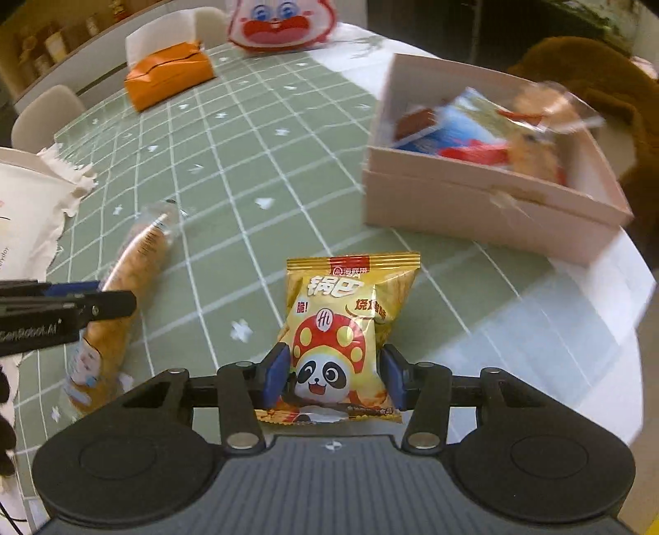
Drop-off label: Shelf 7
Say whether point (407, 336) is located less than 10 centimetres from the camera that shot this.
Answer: no
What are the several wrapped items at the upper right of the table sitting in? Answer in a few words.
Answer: An open pink box
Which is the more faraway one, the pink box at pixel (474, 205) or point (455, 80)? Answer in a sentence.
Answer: Point (455, 80) is farther.
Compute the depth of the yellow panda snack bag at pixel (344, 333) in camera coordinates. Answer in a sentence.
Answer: The yellow panda snack bag at pixel (344, 333) sits about 12.3 centimetres away.
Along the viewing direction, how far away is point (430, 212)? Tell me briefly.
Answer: Around 20.0 centimetres.
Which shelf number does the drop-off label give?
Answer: The label gives shelf number 7.
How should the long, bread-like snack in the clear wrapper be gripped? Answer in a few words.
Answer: Gently, to avoid crushing it
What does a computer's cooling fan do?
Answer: It moves air through the computer to carry heat away from its parts.
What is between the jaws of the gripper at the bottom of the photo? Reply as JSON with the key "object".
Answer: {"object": "yellow snack bag with a panda on it"}
